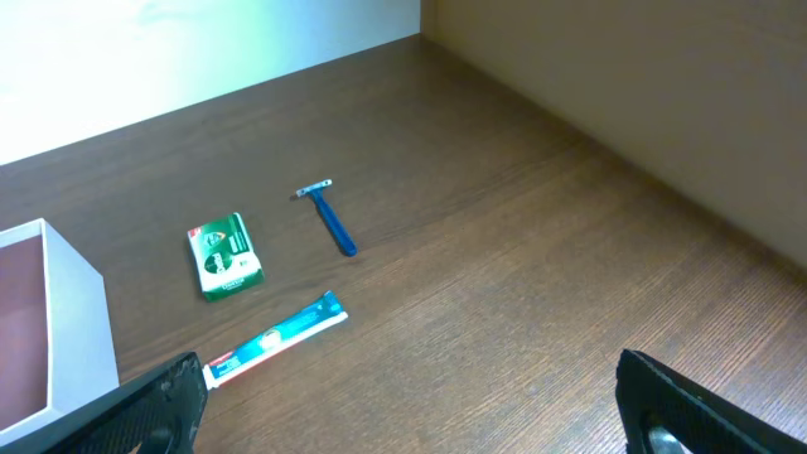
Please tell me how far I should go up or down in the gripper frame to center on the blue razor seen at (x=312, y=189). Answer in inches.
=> 3.8 in down
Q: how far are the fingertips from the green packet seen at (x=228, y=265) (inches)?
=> 13.8 in
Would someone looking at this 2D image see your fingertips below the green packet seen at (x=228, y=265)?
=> yes
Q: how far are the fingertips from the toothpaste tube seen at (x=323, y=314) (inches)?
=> 11.9 in
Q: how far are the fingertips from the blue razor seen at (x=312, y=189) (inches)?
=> 16.7 in
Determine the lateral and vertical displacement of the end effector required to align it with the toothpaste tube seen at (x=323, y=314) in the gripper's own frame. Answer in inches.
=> 2.9 in left and 6.4 in down
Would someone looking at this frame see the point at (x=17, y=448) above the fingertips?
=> no
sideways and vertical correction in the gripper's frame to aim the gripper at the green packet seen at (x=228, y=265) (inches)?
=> 6.7 in left and 5.2 in down
